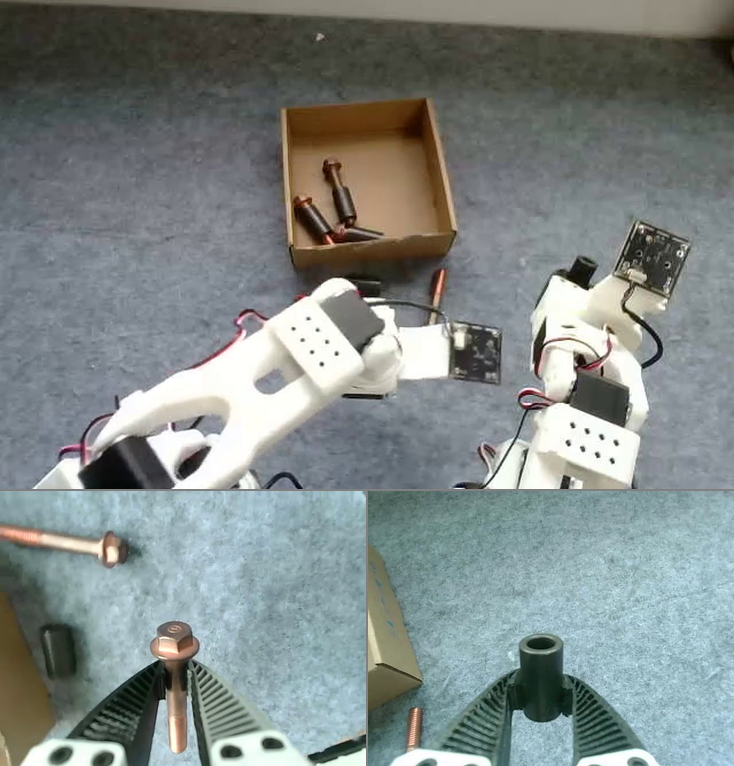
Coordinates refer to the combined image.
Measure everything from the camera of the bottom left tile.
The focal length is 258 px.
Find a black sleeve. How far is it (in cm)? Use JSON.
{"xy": [59, 650], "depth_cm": 16.3}
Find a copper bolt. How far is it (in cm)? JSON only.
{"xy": [174, 642], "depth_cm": 10.4}
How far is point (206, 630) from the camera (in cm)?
16.0
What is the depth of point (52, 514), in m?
0.15
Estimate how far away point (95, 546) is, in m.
0.14
